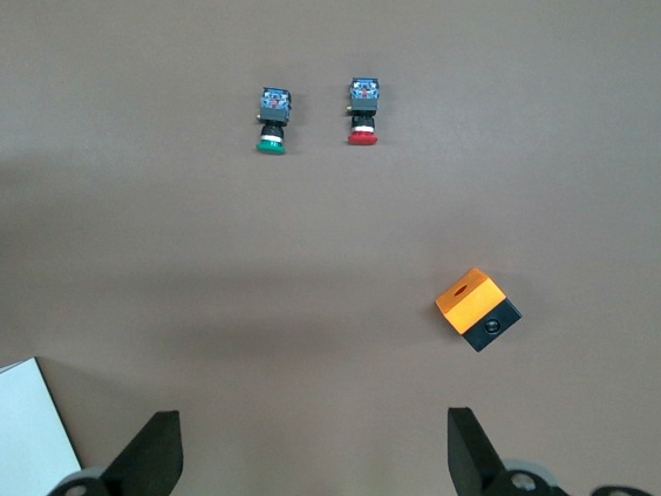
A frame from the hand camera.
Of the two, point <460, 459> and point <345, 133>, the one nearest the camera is point <460, 459>.
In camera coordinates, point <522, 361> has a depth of 622 mm.
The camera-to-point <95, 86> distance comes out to 618 mm.
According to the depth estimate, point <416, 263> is 616 mm from the camera.
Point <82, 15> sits 606 mm from the camera.
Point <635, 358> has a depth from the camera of 608 mm.
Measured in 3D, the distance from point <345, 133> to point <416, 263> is 199 mm.
